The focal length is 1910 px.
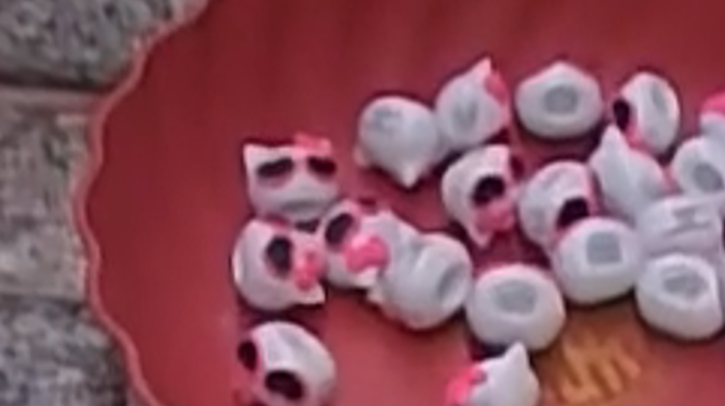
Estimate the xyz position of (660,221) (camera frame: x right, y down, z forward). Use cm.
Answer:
(8.3, 0.5, 53.0)

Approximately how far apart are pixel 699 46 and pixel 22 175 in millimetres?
207

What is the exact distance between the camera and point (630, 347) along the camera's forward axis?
51.5cm

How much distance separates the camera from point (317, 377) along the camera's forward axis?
481 mm

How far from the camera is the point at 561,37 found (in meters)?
0.58

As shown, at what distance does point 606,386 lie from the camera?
0.51m

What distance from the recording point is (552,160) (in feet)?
1.79

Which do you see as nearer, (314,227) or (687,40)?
(314,227)

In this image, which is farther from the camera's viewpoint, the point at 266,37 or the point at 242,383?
the point at 266,37

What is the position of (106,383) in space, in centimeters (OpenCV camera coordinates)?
(-6.6, 4.7, 50.1)

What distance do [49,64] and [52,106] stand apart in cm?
2.2

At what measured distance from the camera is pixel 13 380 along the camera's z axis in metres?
0.51

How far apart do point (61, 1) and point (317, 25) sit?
0.351 feet

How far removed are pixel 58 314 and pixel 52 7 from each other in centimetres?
13.6

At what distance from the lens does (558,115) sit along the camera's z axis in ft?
1.89

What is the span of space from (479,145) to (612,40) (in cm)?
6.3

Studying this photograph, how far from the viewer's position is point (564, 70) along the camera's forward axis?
0.57 metres

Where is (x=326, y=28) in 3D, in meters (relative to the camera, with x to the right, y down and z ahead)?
(-0.010, -0.049, 0.550)

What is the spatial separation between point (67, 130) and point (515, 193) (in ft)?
0.45

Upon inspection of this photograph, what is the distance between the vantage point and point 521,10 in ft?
1.90
